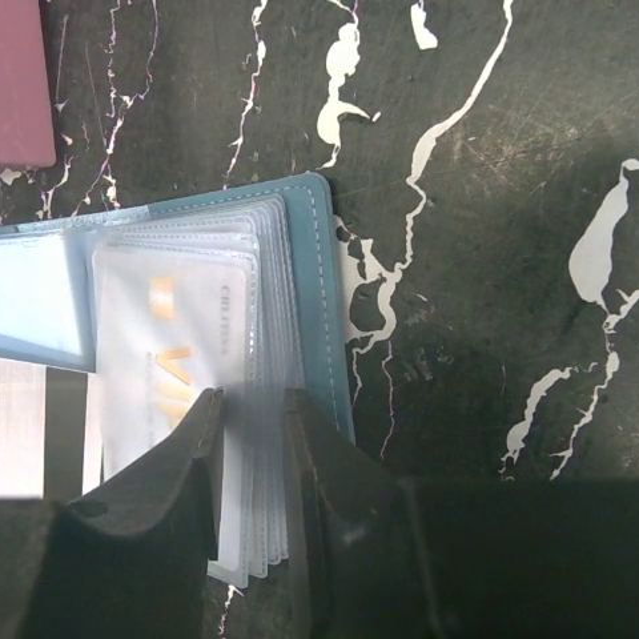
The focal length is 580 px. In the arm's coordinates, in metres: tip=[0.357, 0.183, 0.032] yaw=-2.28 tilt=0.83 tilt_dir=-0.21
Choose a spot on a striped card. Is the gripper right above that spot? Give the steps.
Striped card: at (11, 426)
Going straight down, the gripper lands at: (255, 399)
Gap right in the image: about -0.085 m
Gap up in the image: about -0.019 m
Image right, in the arm's axes = (cos(yaw), sin(yaw)) = (cos(-2.28), sin(-2.28)) = (-0.651, -0.759)
Image up, in the arm's axes = (-sin(yaw), cos(yaw)) = (0.759, -0.651)
Move = gap right * image right + gap up * image up = -0.085 * (-0.651, -0.759) + (-0.019) * (0.759, -0.651) = (0.041, 0.077) m
Target = tip + move = (0.357, 0.183) + (0.041, 0.077) = (0.398, 0.260) m
Distance to move = sqrt(0.041^2 + 0.077^2) = 0.087 m
Lined up (within 0.02 m)? 0.087 >= 0.02, so no
